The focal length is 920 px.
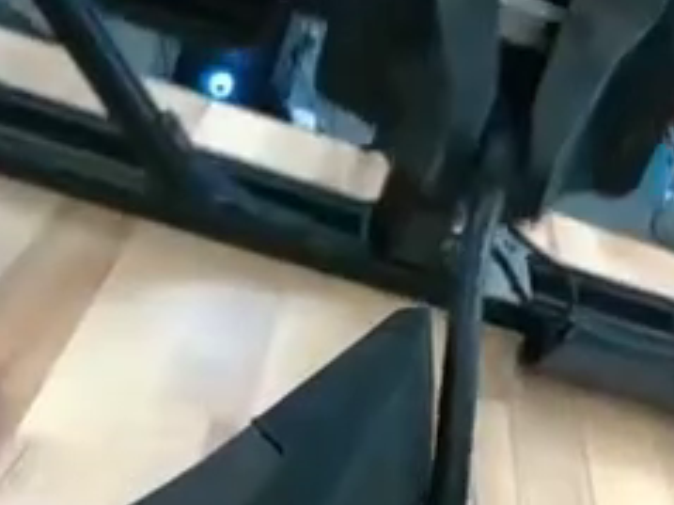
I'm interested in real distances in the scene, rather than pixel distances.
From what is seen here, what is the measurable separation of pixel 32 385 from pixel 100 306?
66mm

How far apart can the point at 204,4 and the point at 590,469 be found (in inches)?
14.61

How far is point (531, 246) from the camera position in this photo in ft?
2.10

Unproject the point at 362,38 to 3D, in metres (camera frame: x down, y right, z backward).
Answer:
(-0.045, 0.006, -0.193)

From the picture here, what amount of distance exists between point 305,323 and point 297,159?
0.623 feet

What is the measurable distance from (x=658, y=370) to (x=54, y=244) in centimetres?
35.5

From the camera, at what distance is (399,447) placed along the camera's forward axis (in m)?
0.08

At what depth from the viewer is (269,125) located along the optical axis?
2.384ft

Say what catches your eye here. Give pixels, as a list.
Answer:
- thin black cable (446,433)

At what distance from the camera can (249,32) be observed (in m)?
0.22

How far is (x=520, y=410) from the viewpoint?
1.716 feet

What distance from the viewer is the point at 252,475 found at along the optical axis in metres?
0.07

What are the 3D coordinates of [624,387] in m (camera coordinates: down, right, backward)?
(0.083, 0.176, -0.548)

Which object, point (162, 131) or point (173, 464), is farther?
point (162, 131)

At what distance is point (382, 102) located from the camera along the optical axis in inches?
7.18

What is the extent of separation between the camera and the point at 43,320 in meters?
0.48

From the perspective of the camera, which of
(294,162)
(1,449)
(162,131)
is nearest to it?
(1,449)
